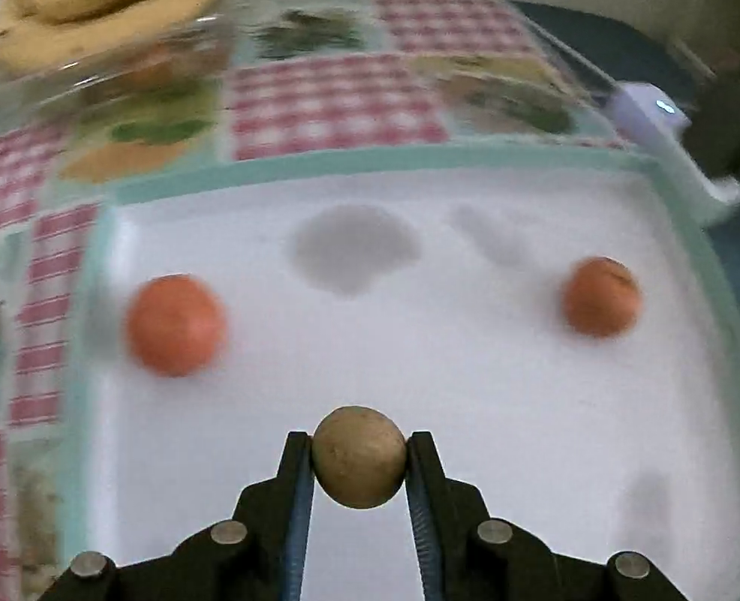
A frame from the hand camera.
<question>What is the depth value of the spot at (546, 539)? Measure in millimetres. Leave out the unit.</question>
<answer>151</answer>
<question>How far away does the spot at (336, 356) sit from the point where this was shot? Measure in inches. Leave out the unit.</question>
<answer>7.2</answer>
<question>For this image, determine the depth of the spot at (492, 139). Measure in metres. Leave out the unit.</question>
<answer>0.247</answer>
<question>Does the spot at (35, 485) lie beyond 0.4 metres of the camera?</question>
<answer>no</answer>
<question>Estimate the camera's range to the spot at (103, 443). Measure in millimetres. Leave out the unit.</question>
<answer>156</answer>
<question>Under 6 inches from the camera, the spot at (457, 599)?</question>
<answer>yes</answer>
